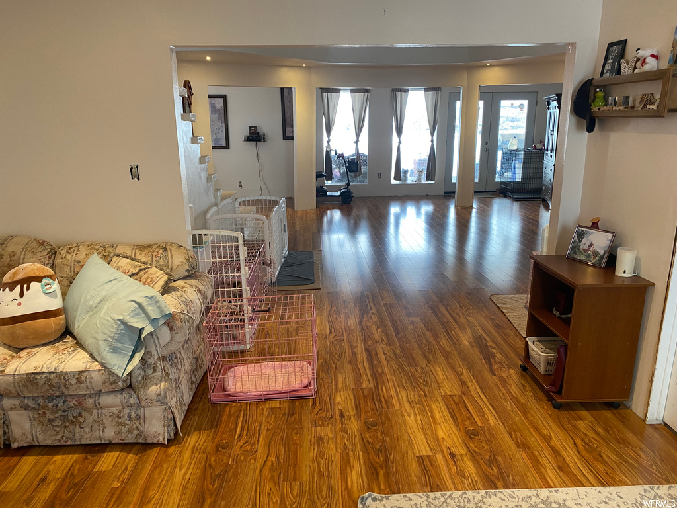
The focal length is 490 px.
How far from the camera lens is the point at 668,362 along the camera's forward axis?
242 cm

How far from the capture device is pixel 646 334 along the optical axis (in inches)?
98.1

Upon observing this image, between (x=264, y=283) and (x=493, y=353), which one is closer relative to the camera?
(x=493, y=353)

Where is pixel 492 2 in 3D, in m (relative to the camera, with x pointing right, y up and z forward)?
(0.90, 1.46, 2.85)

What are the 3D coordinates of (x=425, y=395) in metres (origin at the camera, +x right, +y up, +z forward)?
(0.50, -0.82, 2.84)

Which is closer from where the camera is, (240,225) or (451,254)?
(240,225)

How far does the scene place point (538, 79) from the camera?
7297 mm

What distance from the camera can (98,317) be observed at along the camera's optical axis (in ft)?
7.57

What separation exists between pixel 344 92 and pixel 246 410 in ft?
25.1

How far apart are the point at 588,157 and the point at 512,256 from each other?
2.82 m

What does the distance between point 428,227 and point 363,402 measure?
4702mm

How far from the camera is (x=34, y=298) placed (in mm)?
2393

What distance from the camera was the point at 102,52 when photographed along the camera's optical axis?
2.84 metres

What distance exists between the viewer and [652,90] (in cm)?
241

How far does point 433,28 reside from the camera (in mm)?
2877

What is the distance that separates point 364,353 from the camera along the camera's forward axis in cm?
335

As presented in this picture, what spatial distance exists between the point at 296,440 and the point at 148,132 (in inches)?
77.9

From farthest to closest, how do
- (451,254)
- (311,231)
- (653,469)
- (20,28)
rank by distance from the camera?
(311,231) → (451,254) → (20,28) → (653,469)

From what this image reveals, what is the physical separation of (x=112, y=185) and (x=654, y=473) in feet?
10.7

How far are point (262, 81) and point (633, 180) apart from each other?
597 centimetres

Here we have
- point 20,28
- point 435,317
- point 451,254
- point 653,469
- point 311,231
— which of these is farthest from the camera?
point 311,231

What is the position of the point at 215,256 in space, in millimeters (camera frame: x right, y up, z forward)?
(-908, -17, 3623)

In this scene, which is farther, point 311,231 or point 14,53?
point 311,231
